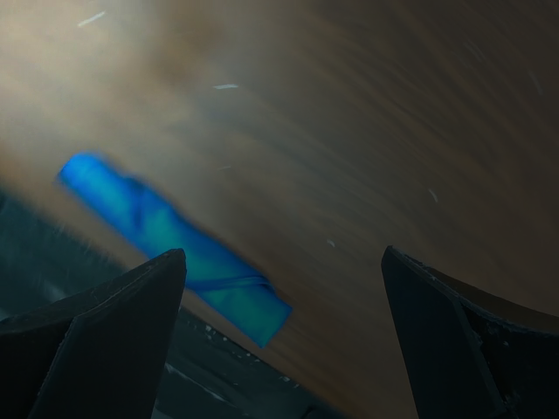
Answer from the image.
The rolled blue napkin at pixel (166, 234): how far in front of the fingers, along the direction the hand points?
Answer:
Roughly 13.0 centimeters.
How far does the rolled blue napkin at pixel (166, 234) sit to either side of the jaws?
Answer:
Should be 12.3 centimeters left.
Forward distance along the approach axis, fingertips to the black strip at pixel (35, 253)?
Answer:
That'd be 11.9 centimeters.
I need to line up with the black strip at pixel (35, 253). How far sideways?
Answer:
26.8 centimeters left, approximately.
